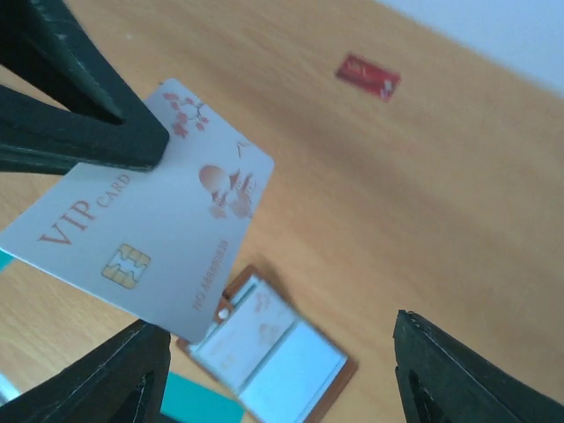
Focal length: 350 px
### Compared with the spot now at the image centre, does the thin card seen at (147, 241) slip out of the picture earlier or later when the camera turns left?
later

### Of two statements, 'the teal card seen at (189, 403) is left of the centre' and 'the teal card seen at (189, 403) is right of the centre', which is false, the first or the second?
the second

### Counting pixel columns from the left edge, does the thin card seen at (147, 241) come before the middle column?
yes

